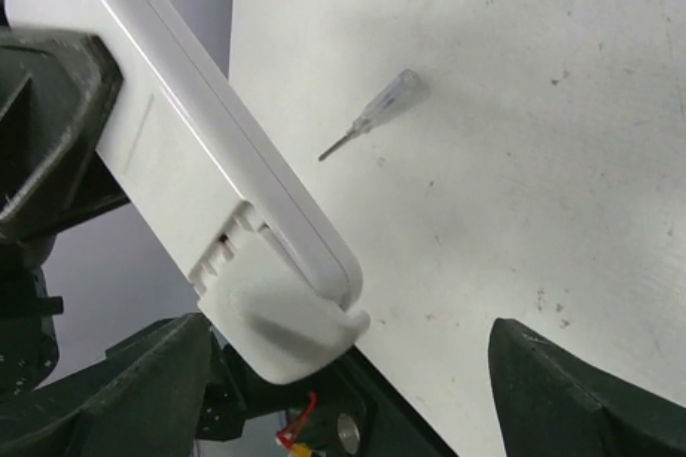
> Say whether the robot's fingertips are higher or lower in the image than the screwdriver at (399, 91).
Lower.
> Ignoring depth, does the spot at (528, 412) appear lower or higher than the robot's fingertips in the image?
Lower.
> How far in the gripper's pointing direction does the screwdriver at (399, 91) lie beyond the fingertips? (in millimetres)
Around 206 millimetres.
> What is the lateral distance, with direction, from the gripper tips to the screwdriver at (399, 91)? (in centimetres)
Right 2.6 centimetres.
